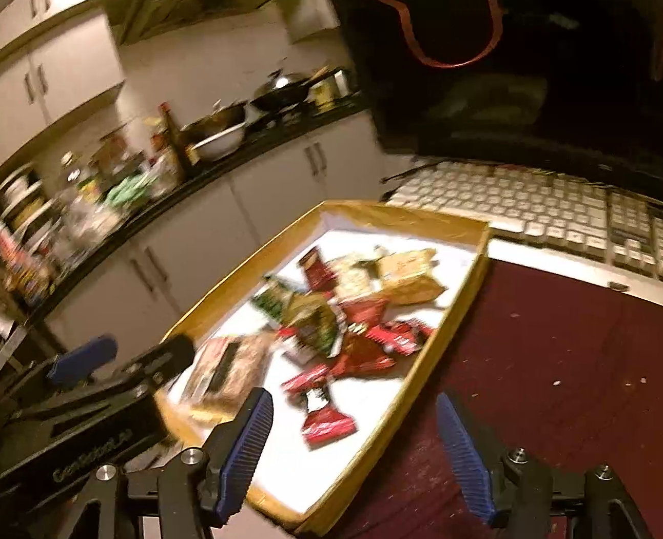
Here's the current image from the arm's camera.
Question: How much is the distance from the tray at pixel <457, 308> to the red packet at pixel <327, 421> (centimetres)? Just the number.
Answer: 13.0

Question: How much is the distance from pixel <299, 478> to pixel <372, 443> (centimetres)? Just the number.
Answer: 6.9

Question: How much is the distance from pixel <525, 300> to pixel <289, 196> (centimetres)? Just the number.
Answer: 107.5

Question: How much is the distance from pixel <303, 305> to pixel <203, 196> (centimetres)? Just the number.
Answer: 87.8

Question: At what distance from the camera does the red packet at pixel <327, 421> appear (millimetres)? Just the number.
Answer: 199

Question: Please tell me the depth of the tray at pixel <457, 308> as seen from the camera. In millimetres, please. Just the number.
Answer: 231

